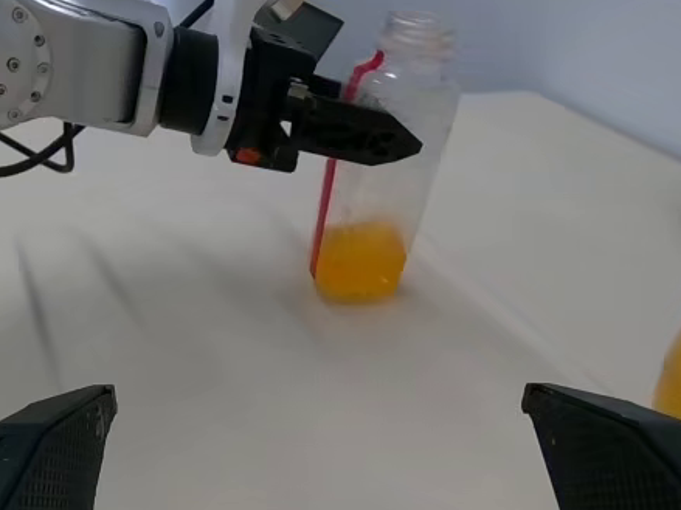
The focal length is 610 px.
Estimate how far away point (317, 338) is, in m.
0.36
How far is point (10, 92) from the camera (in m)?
0.26
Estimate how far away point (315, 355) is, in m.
0.34
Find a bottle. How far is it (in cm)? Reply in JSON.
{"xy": [371, 206], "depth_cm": 35.3}
